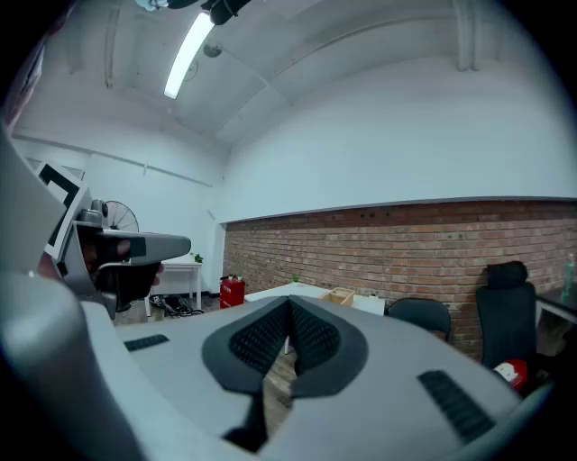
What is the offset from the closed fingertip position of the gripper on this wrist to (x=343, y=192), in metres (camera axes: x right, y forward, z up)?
(0.422, 0.848, 0.319)

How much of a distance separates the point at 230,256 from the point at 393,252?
7.149ft

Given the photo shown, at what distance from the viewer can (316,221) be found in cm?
122.1

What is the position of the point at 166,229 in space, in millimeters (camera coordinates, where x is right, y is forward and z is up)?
(-1929, 1724, -23)

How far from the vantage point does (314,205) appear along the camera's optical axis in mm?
1105

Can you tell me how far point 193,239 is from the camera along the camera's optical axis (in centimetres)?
203.1

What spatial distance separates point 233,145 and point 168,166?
136.1 centimetres

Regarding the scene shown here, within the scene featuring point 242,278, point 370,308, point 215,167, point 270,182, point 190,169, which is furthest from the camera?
point 215,167

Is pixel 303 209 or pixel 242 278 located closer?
pixel 303 209

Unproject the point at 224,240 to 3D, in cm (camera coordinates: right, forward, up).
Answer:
(-118.3, 235.6, -24.2)

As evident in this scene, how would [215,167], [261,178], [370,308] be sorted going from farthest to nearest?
[215,167]
[261,178]
[370,308]

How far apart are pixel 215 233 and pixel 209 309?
126.4 cm

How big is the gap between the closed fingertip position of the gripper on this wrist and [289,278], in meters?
1.291

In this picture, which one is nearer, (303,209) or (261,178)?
(303,209)

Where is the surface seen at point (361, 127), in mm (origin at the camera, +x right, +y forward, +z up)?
(610, 906, 844)

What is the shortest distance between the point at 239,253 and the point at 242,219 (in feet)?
1.793

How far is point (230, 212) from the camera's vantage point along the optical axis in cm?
203.8

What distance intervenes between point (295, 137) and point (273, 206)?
840mm

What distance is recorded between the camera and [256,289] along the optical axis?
62.97 inches

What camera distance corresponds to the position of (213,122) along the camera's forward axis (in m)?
1.853

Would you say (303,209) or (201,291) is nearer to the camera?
(303,209)

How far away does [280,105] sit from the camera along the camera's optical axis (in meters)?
1.592

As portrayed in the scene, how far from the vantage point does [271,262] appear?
4.941 feet

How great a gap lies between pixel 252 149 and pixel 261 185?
80.1 cm

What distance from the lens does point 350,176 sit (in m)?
0.936

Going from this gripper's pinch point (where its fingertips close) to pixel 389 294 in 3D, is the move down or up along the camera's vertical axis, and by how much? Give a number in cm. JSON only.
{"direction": "down", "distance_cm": 41.1}

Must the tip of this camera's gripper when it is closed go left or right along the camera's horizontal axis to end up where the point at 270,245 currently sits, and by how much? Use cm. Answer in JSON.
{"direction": "left", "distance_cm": 19.5}
